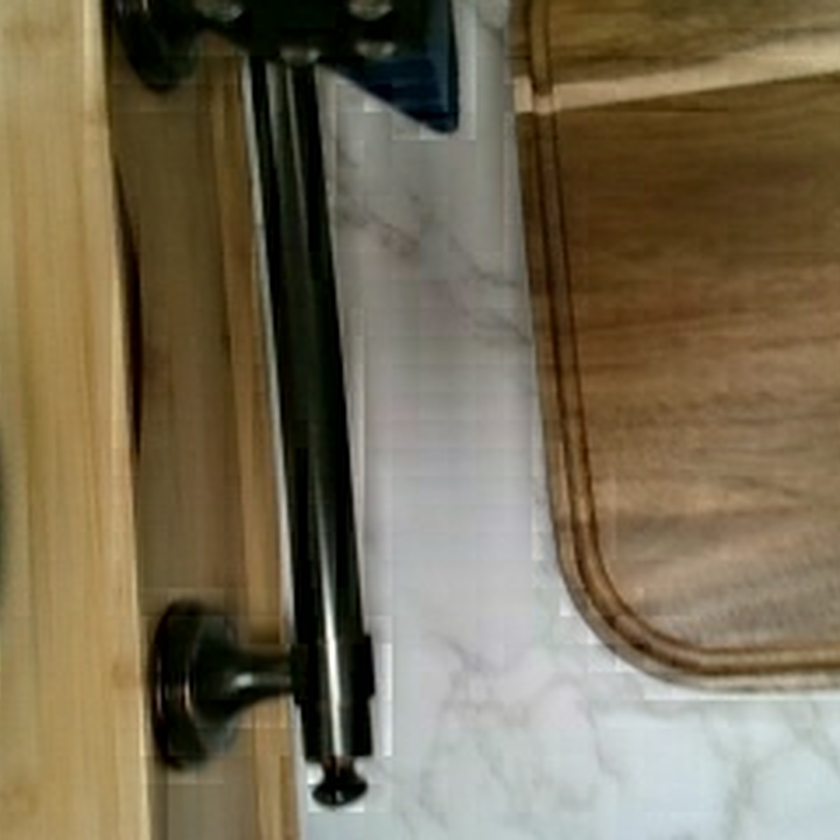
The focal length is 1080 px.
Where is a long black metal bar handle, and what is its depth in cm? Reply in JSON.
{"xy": [334, 670], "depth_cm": 32.7}
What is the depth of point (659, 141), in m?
0.413
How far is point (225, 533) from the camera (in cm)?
38.7
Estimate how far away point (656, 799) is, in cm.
39.8
